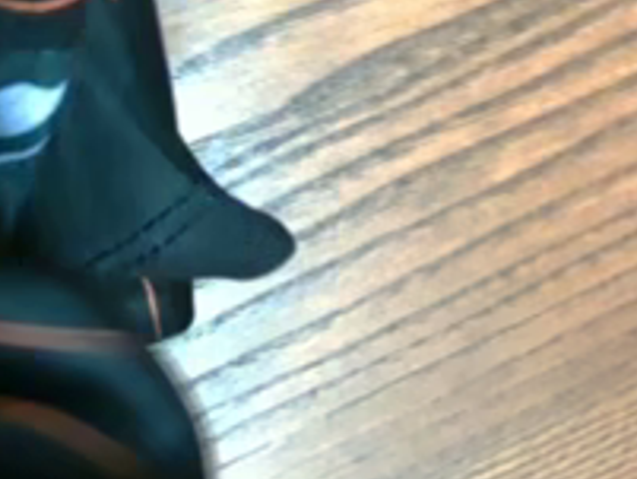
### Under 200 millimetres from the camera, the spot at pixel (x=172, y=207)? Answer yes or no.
Yes

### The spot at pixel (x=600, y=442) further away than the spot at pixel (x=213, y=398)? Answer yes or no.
Yes

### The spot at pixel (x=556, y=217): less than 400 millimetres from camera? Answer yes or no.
Yes

